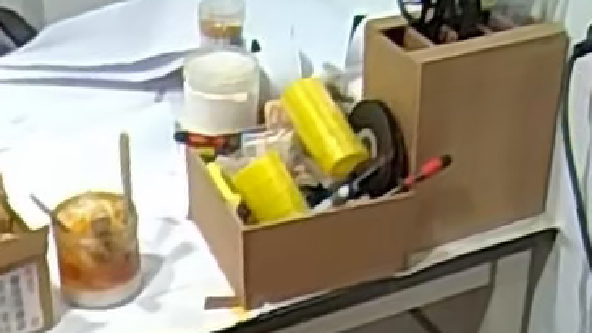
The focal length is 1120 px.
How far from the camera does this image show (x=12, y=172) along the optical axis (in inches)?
54.91

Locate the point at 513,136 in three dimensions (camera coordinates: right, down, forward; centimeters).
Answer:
(24.8, -3.4, 126.5)

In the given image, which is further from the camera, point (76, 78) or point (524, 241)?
point (76, 78)

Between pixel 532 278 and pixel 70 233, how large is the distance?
51.8 centimetres

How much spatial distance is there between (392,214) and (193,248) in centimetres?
22.4

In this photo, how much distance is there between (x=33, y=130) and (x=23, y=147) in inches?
1.26

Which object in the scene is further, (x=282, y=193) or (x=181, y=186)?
(x=181, y=186)

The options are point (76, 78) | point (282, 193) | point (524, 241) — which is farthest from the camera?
point (76, 78)

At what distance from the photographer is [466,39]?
3.619ft

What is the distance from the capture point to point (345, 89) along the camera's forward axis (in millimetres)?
1275

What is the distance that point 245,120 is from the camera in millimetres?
1258

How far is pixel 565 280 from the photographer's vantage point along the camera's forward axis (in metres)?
1.250

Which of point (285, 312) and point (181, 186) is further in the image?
point (181, 186)

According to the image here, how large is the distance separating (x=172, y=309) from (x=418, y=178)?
0.278 metres

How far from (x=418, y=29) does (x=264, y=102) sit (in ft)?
0.686

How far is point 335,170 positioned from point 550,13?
0.904ft

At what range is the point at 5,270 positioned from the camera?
1.052 metres

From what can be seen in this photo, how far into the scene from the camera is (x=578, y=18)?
1.150m

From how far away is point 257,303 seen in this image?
1112mm

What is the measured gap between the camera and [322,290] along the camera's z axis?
1.143 metres

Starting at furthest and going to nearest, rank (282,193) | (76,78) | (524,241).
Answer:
(76,78), (524,241), (282,193)

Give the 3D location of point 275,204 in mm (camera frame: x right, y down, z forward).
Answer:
(-20, 38, 1115)

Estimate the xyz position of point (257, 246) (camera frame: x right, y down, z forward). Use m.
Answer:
(-0.037, 0.078, 1.102)
